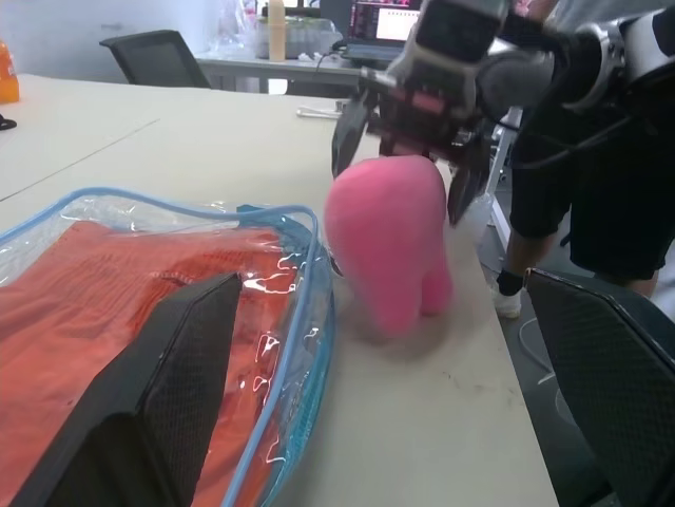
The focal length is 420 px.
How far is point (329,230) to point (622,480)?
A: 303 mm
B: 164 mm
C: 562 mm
B
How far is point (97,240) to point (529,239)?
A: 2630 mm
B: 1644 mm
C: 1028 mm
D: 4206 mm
C
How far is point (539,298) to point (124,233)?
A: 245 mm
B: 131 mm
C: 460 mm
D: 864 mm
A
